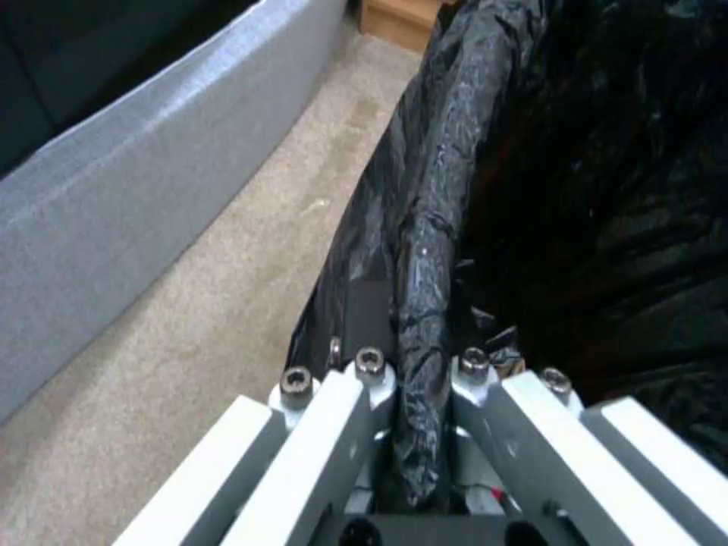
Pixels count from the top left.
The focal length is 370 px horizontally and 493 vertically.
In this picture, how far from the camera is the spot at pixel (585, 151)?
7.6 inches.
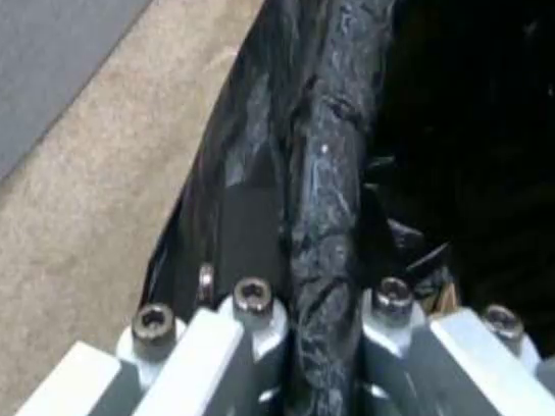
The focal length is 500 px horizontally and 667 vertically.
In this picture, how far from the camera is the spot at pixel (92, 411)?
2.8 inches.
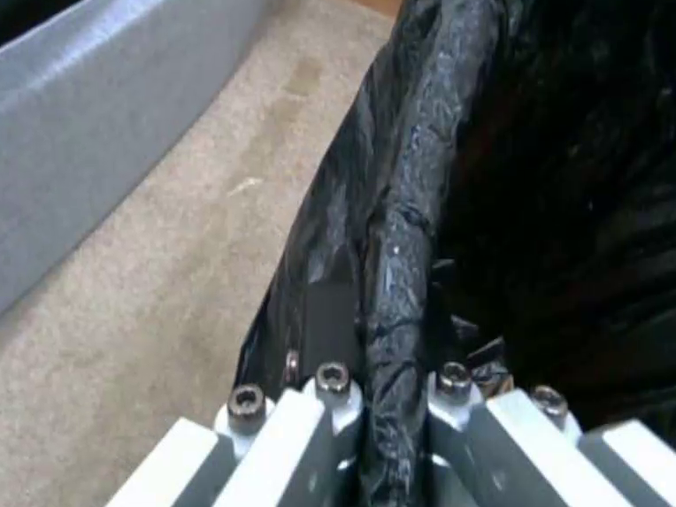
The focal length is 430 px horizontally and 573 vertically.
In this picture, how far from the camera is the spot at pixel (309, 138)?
26.2 inches.
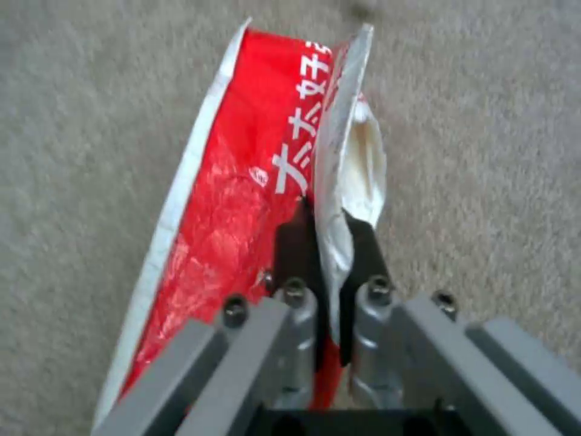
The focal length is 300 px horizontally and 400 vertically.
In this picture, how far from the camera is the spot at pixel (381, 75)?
7.2 inches.
